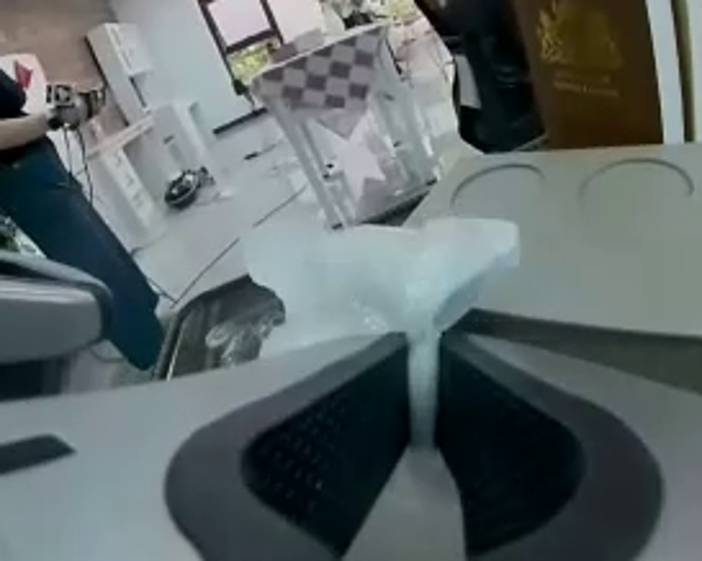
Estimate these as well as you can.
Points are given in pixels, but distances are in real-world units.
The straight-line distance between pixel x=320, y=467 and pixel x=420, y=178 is one hundred eighty-six centimetres.
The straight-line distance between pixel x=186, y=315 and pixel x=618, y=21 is fifty-one centimetres.
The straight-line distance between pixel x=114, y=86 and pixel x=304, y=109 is three hundred seventy-eight centimetres.
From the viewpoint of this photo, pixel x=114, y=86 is three hundred ninety centimetres away.
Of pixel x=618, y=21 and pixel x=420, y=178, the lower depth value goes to pixel x=618, y=21.
